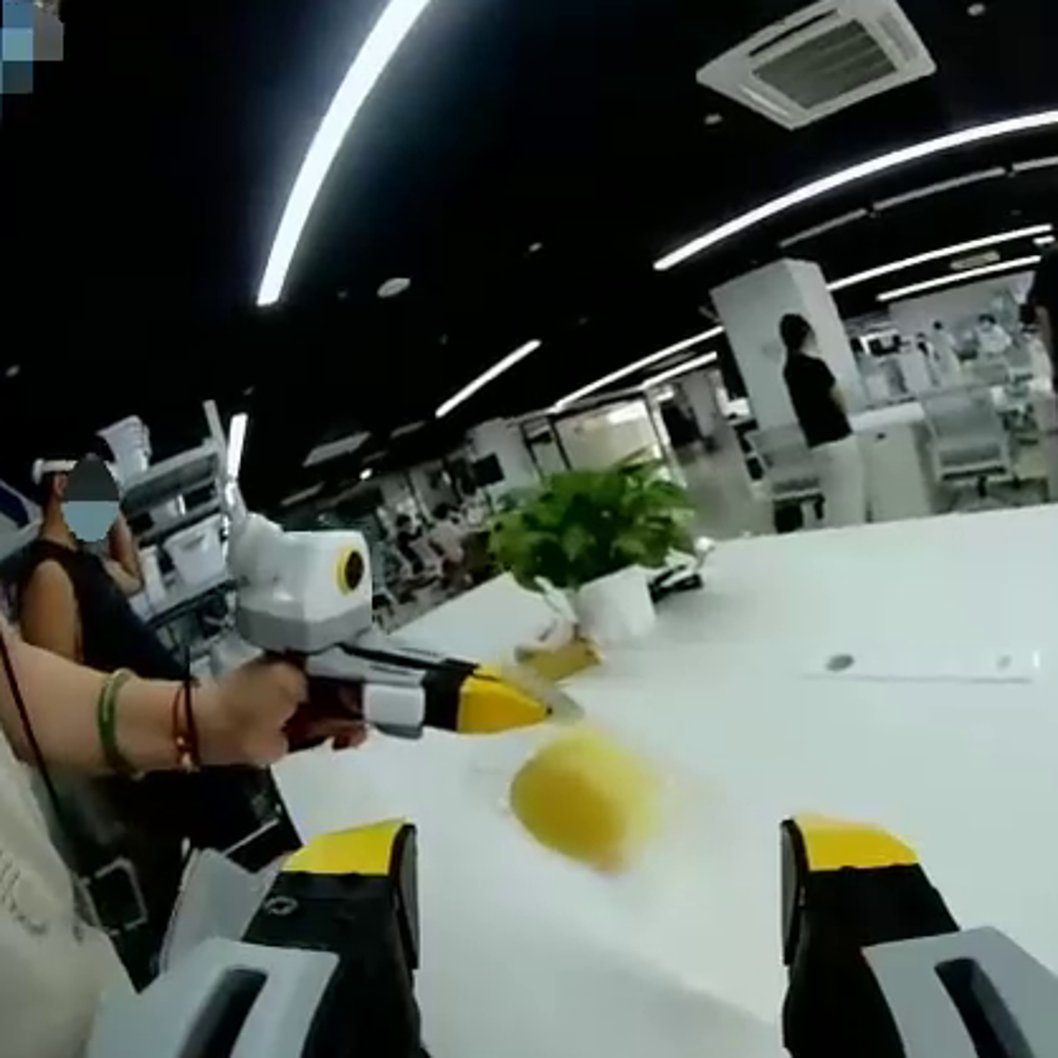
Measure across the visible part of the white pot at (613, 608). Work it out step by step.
True size ≈ 13.8 cm
Opposite edges: (577, 622), (649, 598)
Size in the image = √((649 − 577)² + (622 − 598)²) = 76 px
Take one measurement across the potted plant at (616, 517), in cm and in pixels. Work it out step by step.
True size ≈ 28.0 cm
Opposite edges: (561, 589), (655, 467)
Size in the image = √((655 − 561)² + (589 − 467)²) = 154 px
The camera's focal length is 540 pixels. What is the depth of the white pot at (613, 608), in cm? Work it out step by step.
Depth = focal length × true size / size in the image = 540 × 13.8 / 76 = 98.1 cm
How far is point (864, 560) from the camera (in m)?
0.90
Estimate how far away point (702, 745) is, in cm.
57.4
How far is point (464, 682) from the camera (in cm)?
27.5
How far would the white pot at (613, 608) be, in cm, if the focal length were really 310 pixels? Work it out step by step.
Depth = focal length × true size / size in the image = 310 × 13.8 / 76 = 56.3 cm
